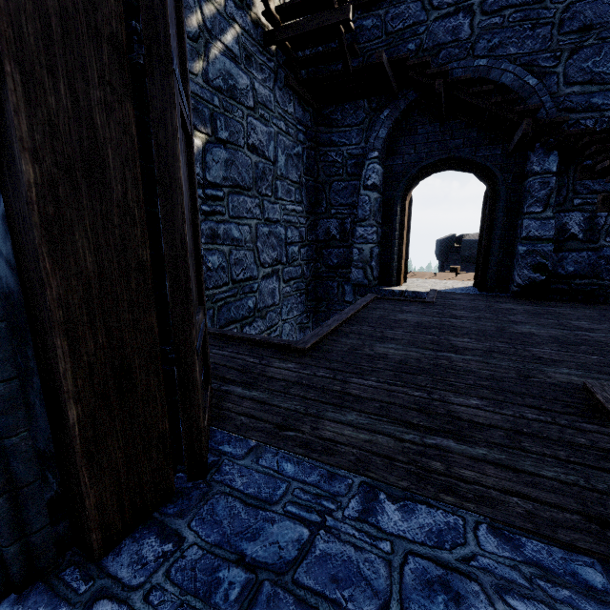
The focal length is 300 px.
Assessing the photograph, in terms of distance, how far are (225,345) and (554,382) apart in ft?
9.91

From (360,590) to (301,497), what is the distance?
1.43 ft

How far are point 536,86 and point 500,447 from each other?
660 cm

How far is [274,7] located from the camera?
16.0 feet

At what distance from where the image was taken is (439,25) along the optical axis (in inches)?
230

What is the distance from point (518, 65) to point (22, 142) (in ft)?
24.9

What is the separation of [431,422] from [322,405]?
0.71 m

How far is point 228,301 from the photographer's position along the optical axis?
196 inches

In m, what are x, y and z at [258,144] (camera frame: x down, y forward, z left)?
(-2.81, 5.34, 0.81)

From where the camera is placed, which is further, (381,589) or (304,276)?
(304,276)

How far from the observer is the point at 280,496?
4.64ft

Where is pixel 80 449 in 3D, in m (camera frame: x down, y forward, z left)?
(0.48, 1.02, 0.75)

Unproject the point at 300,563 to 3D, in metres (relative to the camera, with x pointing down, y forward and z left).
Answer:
(0.95, 1.12, 0.02)

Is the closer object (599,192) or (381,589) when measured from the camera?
(381,589)

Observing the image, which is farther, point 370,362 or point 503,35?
point 503,35

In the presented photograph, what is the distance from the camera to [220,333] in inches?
142

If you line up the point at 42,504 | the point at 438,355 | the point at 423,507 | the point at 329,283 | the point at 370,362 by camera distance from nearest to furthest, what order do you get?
the point at 42,504 < the point at 423,507 < the point at 370,362 < the point at 438,355 < the point at 329,283

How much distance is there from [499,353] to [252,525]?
2.92 meters

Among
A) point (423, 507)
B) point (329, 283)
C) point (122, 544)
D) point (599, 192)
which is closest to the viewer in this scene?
point (122, 544)

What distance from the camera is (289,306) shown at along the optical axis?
6934mm

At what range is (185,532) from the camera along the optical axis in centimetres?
124

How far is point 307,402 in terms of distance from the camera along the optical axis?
7.18 feet

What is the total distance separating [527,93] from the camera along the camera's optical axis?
17.8 feet
